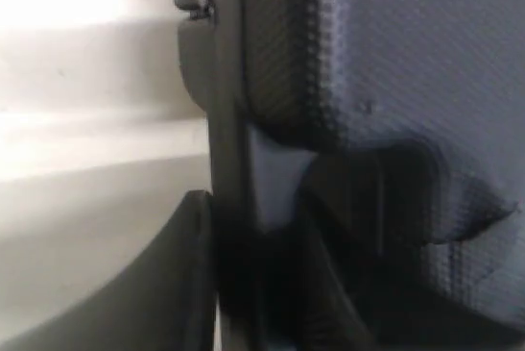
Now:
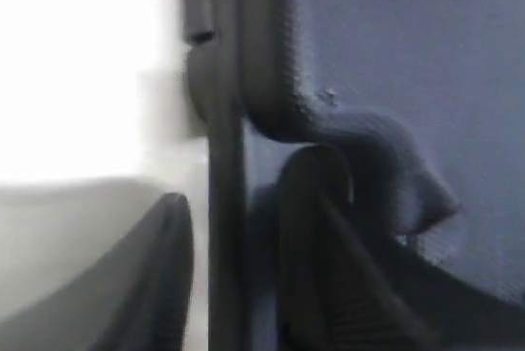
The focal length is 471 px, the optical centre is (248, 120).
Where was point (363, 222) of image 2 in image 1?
on the gripper
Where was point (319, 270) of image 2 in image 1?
on the gripper
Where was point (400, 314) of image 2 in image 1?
on the gripper
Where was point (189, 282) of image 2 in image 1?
on the gripper
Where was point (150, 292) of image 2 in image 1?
on the gripper
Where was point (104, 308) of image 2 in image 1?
on the gripper
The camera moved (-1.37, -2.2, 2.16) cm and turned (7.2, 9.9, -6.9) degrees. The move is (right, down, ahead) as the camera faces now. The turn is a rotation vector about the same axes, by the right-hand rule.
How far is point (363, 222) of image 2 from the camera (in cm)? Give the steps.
Match in image 1: it moves with the camera, so can't triangulate
Estimated depth ≈ 9.5 cm
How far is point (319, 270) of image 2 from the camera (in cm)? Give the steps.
Match in image 1: it moves with the camera, so can't triangulate
Estimated depth ≈ 11.2 cm
